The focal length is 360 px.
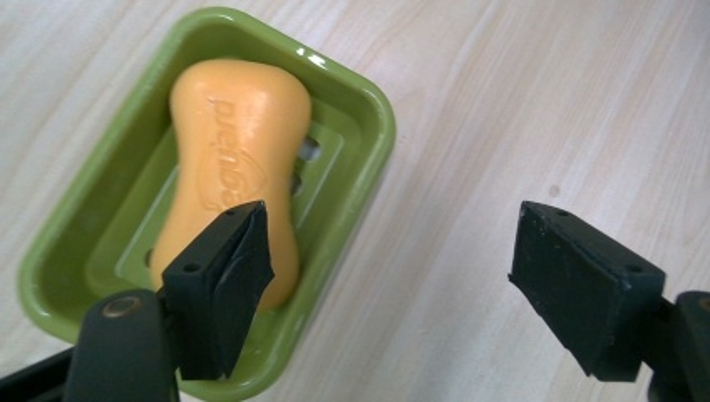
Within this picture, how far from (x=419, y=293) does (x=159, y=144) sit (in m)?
0.129

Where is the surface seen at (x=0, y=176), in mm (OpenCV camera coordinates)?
(-146, -10, 148)

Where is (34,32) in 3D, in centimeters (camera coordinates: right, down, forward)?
(-13.9, -7.3, 15.7)

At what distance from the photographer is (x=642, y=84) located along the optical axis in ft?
0.669

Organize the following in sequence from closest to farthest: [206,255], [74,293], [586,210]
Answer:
[206,255], [74,293], [586,210]

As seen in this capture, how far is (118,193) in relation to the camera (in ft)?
0.437

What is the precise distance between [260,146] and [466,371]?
0.139 m

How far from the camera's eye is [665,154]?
0.202m

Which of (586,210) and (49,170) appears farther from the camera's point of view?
(586,210)

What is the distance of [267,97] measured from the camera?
5.04 inches

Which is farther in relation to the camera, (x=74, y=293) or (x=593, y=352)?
(x=74, y=293)

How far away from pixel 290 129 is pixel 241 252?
6.5cm

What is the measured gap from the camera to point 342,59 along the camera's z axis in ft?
0.577

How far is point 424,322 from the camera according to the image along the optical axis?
0.559ft

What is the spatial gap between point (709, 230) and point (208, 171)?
261mm

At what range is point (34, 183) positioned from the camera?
15.0cm

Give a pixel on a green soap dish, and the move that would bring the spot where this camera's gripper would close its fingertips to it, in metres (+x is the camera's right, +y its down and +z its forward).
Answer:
(92, 243), offset (-0.105, 0.008, 0.018)

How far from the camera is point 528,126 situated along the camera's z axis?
18.9 centimetres
